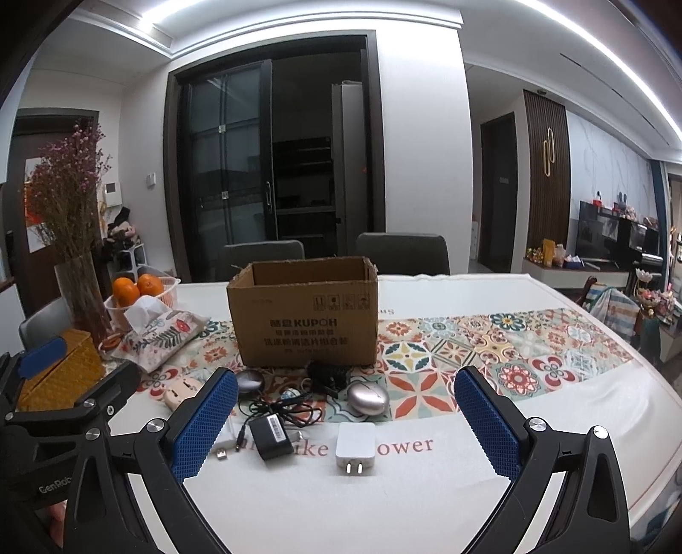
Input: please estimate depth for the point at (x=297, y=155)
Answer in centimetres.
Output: 324.0 cm
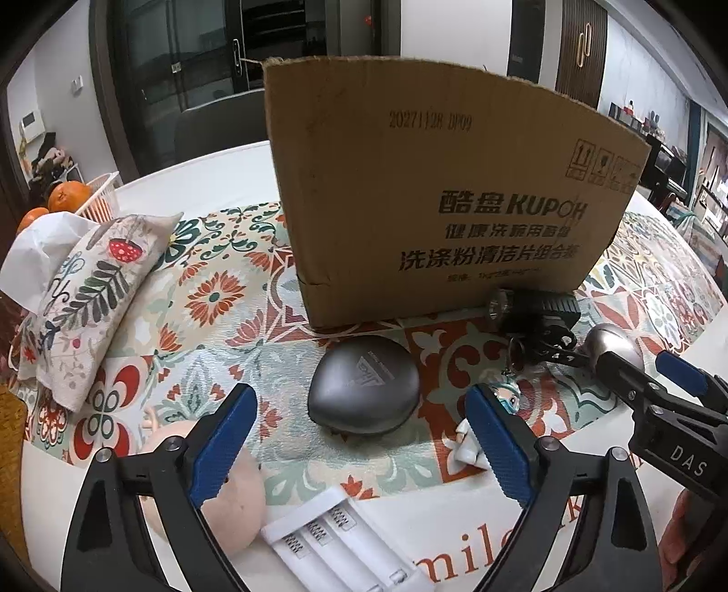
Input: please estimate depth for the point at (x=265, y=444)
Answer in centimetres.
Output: 13.2 cm
